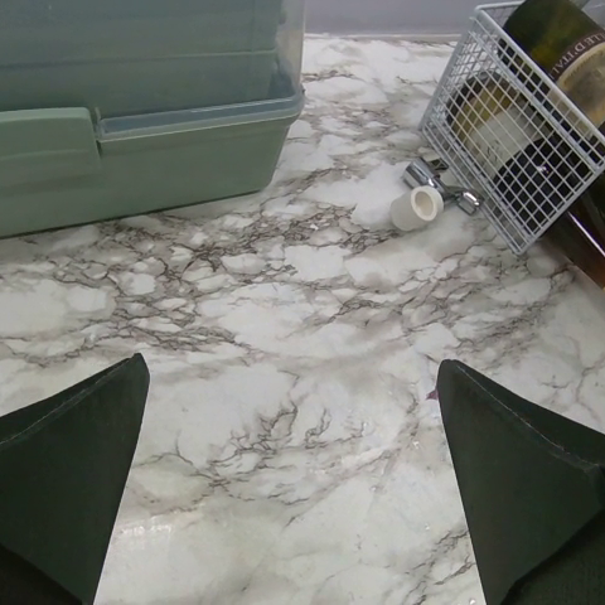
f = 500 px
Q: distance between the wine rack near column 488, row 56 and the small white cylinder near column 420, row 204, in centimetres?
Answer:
Close to 15.9cm.
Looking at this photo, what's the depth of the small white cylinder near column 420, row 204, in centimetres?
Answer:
Close to 47.8cm.
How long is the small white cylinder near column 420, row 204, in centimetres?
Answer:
Somewhere around 5.3cm.
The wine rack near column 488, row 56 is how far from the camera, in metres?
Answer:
Looks like 0.475m.
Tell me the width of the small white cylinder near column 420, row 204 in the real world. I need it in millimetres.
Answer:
Something like 34mm.
